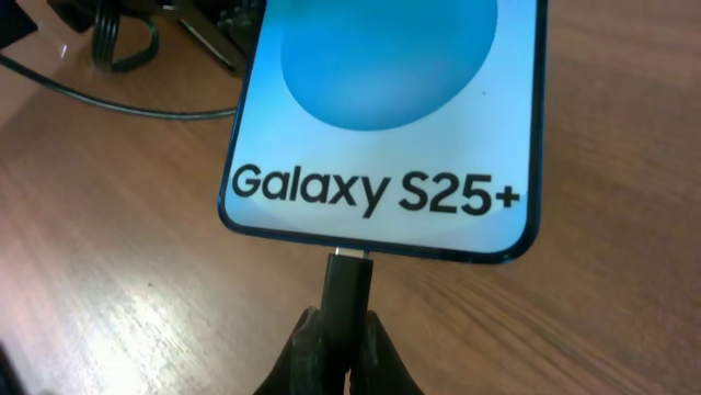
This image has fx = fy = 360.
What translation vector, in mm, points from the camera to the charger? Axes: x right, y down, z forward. (1, 22, 84)
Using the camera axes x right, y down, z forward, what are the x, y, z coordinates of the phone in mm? (8, -18, 84)
